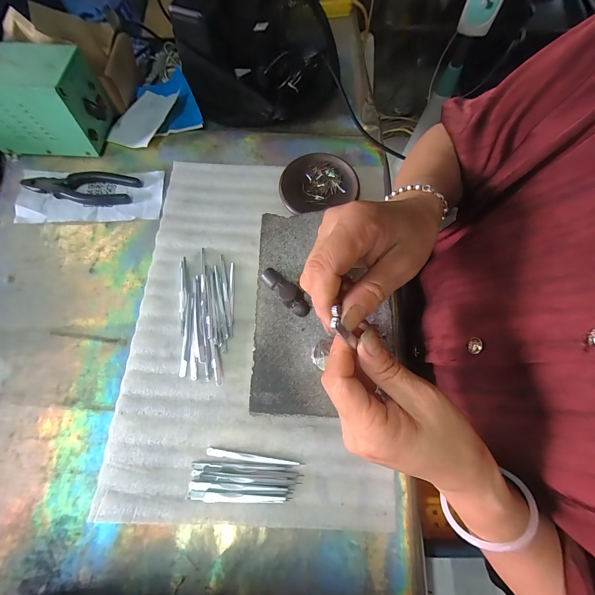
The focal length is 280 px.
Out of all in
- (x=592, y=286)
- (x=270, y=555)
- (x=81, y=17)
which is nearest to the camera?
(x=592, y=286)

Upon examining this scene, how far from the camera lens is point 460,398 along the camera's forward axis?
0.24m

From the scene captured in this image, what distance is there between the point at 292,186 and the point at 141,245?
233 millimetres

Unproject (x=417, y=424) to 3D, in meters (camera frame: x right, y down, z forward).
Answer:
(0.071, 0.075, 0.164)

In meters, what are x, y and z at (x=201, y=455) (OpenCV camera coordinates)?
(-0.107, 0.177, 0.311)

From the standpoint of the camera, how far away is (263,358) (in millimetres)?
291

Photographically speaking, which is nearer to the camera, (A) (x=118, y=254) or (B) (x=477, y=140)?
(B) (x=477, y=140)

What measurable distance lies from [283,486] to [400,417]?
0.21 metres

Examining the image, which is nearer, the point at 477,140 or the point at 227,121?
the point at 477,140

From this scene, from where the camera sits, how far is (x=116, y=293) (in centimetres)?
37.3

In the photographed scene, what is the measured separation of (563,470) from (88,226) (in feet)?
1.86

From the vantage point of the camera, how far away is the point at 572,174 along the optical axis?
183mm

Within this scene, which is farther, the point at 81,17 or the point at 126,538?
the point at 81,17

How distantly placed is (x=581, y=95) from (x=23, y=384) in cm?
58.6

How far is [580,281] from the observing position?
18.0cm

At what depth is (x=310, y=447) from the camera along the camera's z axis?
31.7cm

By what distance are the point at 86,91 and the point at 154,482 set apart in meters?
0.53

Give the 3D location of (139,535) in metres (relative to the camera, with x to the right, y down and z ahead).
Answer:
(-0.165, 0.250, 0.292)

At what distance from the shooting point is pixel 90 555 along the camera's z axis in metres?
0.29

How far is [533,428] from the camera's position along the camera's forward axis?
0.20 m

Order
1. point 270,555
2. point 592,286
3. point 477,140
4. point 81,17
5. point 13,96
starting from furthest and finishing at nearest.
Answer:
point 81,17, point 13,96, point 270,555, point 477,140, point 592,286

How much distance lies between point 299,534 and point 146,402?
0.731 ft

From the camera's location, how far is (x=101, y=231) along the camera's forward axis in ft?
1.32
